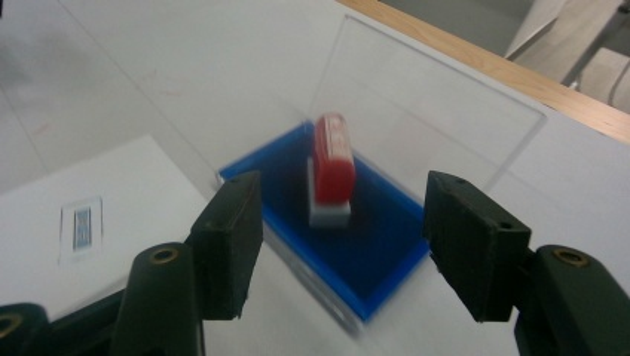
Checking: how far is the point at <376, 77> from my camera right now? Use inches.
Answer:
About 9.3 inches
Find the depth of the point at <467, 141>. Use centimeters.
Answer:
About 23.1 centimeters
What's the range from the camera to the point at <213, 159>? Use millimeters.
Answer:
About 247 millimeters
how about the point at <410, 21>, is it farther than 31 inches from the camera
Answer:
Nope
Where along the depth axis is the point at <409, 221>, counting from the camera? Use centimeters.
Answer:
About 20.4 centimeters
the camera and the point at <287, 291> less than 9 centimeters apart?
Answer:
Nope
